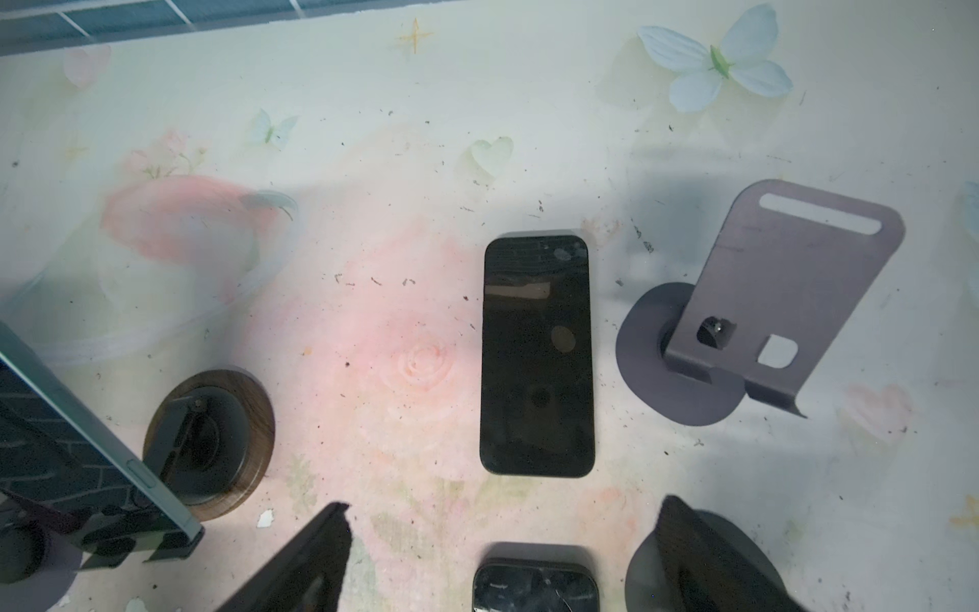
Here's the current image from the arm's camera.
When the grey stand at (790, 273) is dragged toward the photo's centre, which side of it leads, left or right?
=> left
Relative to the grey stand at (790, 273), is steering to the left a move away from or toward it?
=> away from
